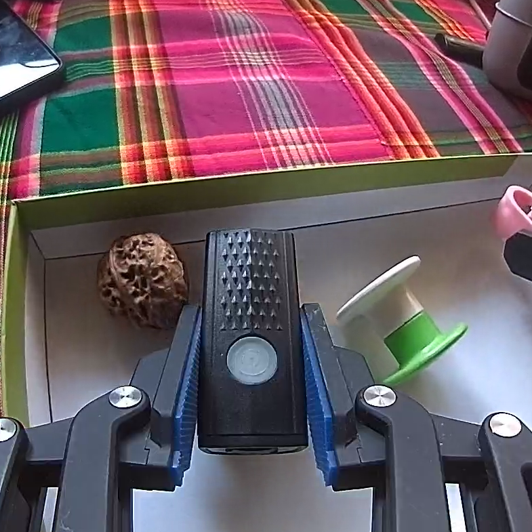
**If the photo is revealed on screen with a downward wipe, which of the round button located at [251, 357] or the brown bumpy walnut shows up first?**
the brown bumpy walnut

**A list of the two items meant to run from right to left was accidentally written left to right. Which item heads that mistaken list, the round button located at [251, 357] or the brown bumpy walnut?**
the brown bumpy walnut

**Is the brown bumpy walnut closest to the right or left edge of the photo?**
left

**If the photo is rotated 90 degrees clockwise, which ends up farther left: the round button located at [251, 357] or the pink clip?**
the round button

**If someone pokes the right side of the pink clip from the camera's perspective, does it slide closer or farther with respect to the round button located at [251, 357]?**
closer

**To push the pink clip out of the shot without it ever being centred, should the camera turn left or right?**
left

